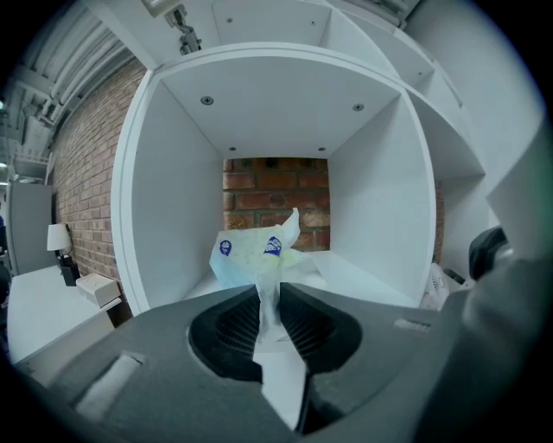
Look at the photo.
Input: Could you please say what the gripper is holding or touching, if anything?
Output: The gripper is holding a crumpled, pale plastic-like bag or wrapper with dark blue markings.
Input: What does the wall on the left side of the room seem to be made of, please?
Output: It seems to be made of bricks.
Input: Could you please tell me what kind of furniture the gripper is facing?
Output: A white cubby shelf
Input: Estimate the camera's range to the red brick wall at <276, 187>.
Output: 14.7 in
